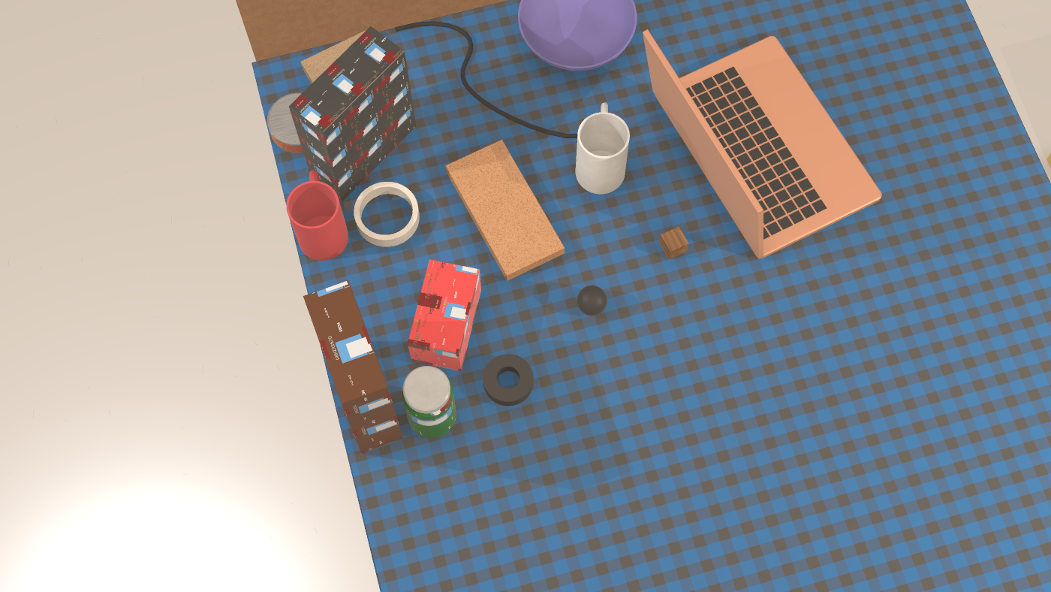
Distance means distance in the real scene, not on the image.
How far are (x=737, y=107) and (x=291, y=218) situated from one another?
2.215 ft

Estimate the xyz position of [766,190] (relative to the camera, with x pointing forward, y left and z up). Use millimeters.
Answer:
(2091, -346, 152)

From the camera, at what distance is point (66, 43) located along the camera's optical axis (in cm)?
325.0

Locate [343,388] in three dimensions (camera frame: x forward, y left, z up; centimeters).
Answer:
(176.2, 22.1, -11.2)

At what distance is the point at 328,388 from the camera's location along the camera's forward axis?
2.944 meters

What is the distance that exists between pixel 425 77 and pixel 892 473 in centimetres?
88.6

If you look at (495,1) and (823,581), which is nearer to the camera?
(823,581)

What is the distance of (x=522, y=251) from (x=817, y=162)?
1.480 feet

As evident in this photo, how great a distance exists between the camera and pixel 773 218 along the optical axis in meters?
2.075

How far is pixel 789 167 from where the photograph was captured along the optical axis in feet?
6.903

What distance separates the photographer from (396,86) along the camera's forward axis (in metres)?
2.001

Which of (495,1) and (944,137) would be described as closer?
(944,137)

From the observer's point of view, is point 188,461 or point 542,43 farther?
point 188,461

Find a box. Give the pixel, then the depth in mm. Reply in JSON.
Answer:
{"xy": [353, 366], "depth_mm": 1773}

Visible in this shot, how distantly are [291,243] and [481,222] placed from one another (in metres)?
1.089

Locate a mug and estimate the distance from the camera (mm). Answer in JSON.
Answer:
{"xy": [317, 211], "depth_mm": 2074}

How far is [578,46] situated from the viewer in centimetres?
219.2

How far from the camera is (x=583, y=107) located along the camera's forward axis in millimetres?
2158

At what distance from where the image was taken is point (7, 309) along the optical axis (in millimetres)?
3012
